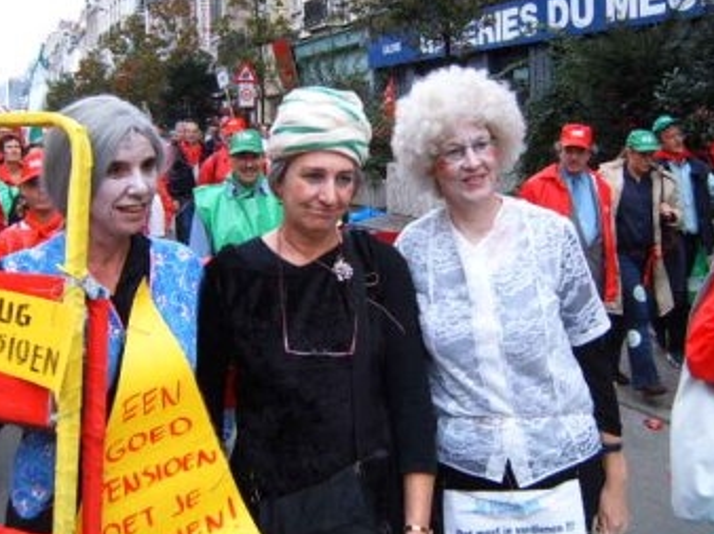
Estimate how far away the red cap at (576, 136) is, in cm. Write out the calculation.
Edges: (559, 136), (593, 136)
Real size: about 20.0 cm
Size in pixels = 593 - 559 = 34 px
Focal length: about 970 px
Distance from the camera = focal length * real size / size in pixels = 970 * 20.0 / 34 = 570.6 cm
